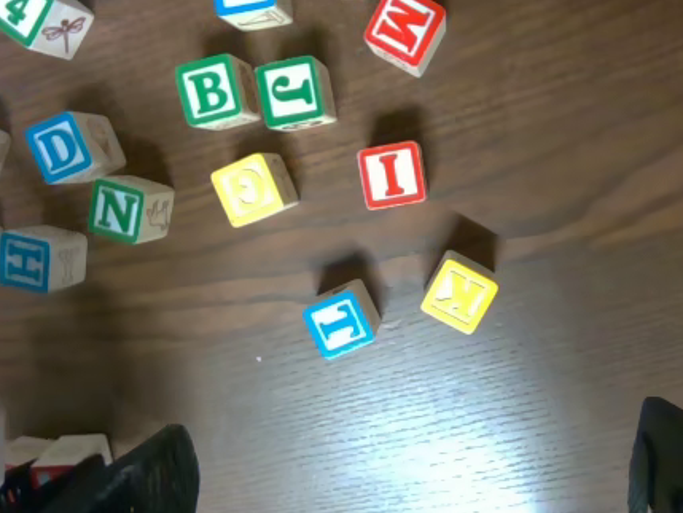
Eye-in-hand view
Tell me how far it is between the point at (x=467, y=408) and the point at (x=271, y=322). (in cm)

Estimated: 12.8 centimetres.

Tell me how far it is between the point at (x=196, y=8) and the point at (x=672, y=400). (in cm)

Estimated: 34.5 centimetres.

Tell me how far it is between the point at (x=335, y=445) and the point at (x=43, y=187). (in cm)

Estimated: 23.5 centimetres.

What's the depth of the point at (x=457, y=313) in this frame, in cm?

It's about 26.0 centimetres away.

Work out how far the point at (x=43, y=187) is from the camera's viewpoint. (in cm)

It's 33.0 centimetres away.

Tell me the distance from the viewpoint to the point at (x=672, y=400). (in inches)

Somewhere near 10.8 inches.

